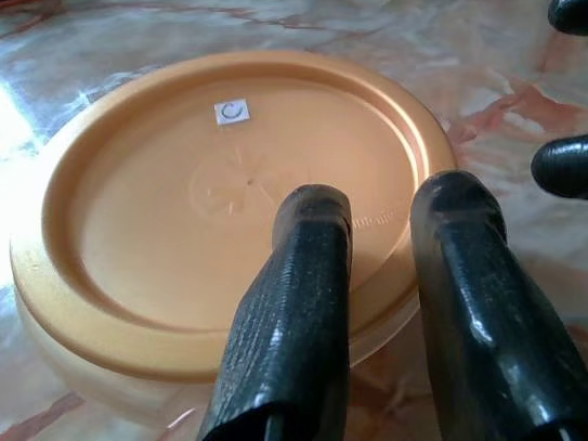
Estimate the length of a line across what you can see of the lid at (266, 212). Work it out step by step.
Physical size ≈ 11.8 cm
Edge pixels: (16, 294), (452, 153)
Apparent size = sqrt((452 - 16)^2 + (294 - 153)^2) = 458 px
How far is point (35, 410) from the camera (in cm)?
13.7
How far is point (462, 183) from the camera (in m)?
0.095
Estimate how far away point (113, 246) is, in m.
0.118
